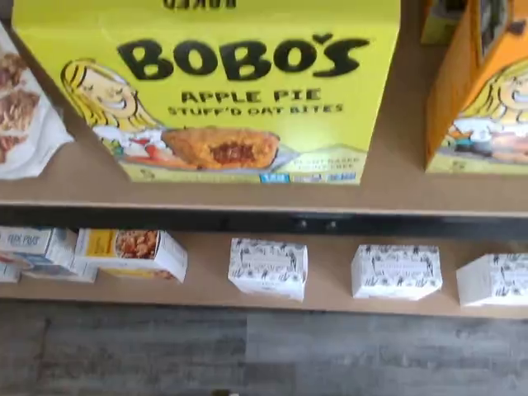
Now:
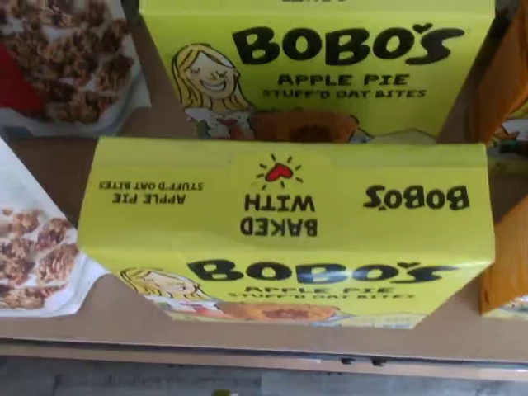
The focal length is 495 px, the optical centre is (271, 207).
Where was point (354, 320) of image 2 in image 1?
[299, 165]
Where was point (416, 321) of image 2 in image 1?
[359, 167]
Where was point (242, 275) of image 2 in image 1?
[172, 68]
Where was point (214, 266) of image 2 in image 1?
[144, 53]
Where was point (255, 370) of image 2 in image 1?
[240, 310]
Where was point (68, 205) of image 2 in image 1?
hidden
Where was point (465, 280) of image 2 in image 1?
[381, 69]
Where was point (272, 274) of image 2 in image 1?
[200, 64]
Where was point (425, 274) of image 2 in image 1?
[341, 57]
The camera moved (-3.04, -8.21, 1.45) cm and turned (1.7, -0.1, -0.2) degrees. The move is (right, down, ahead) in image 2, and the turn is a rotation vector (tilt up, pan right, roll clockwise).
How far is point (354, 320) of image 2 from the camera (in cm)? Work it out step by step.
Same point in image 1: (299, 165)
Lens distortion: small
Without the rotation = (299, 165) rotated by (-1.7, 0.1, 0.2) degrees = (300, 180)
Disparity in y = 180 - 320 = -140 px
Pixels from centre = 180 - 207 = -27 px
Depth = (focal length * move down - pixels from centre * move ahead) / disparity = (495 * (-8.21) - (-27) * 1.45) / (-140) = (-4063.95 - (-39.15)) / (-140) = -4024.8 / (-140) = 28.7 cm
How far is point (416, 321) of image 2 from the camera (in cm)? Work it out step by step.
Same point in image 1: (359, 167)
Lens distortion: small
Without the rotation = (359, 167) rotated by (-1.7, 0.1, 0.2) degrees = (360, 182)
Disparity in y = 182 - 321 = -139 px
Pixels from centre = 182 - 207 = -25 px
Depth = (focal length * move down - pixels from centre * move ahead) / disparity = (495 * (-8.21) - (-25) * 1.45) / (-139) = (-4063.95 - (-36.25)) / (-139) = -4027.7 / (-139) = 29.0 cm
